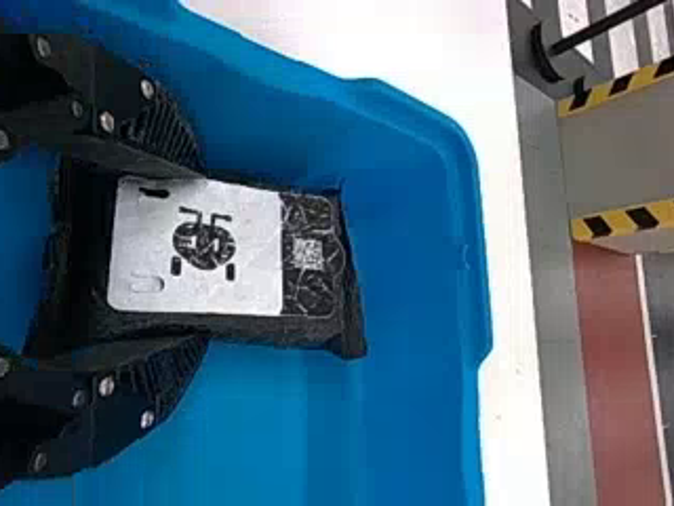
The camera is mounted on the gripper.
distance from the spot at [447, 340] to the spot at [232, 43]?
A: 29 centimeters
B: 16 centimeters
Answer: B
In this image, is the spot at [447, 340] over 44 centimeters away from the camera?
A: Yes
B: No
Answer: B
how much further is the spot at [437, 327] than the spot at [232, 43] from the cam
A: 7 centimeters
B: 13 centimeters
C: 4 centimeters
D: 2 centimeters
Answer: A
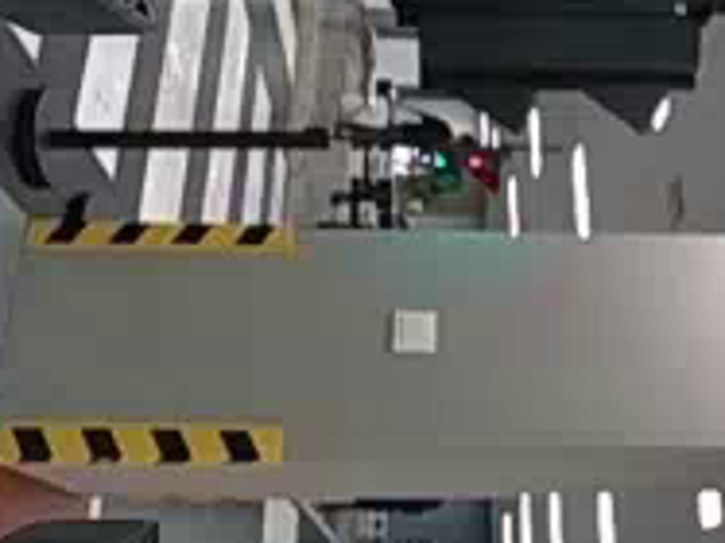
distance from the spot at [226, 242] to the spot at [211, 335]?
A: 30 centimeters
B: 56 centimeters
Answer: A
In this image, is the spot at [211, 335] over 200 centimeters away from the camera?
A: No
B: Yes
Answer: B
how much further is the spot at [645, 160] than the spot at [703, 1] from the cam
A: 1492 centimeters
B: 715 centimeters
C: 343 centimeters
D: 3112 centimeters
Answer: C
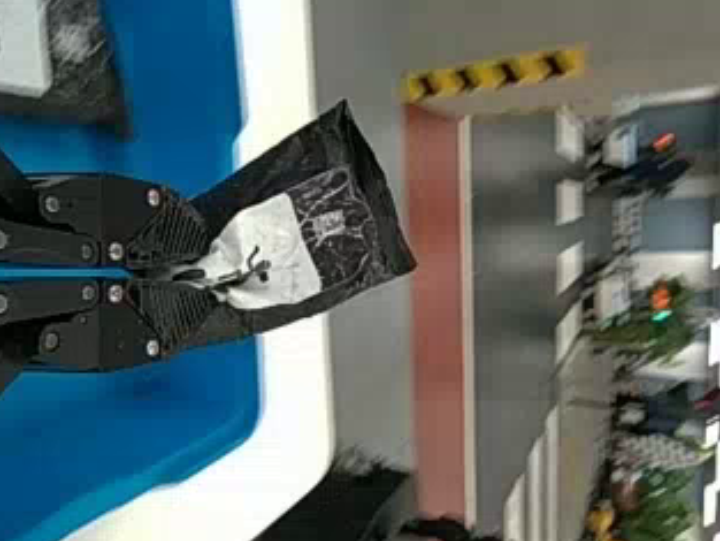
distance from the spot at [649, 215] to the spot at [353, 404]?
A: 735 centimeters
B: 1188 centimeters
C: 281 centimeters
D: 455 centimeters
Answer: B
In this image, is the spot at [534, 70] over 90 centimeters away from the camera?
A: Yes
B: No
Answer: A
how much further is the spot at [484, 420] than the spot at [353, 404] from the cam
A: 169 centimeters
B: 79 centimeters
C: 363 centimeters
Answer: A
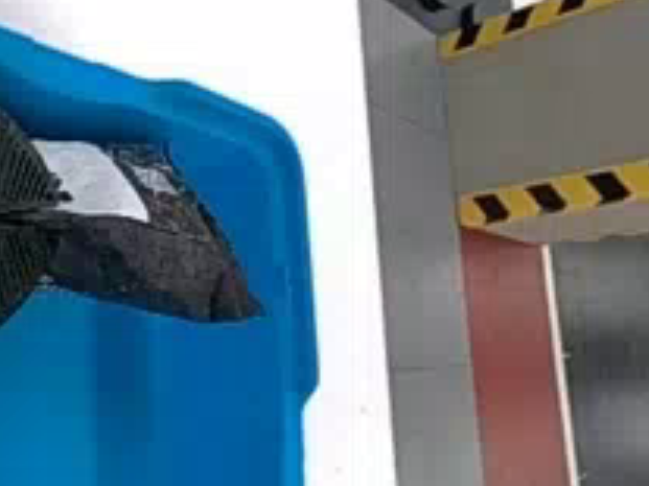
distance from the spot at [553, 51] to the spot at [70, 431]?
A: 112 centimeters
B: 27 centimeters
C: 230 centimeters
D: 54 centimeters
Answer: C
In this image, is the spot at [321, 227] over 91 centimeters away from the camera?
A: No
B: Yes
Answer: A
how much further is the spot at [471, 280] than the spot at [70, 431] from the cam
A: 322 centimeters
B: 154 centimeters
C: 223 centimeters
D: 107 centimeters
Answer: C
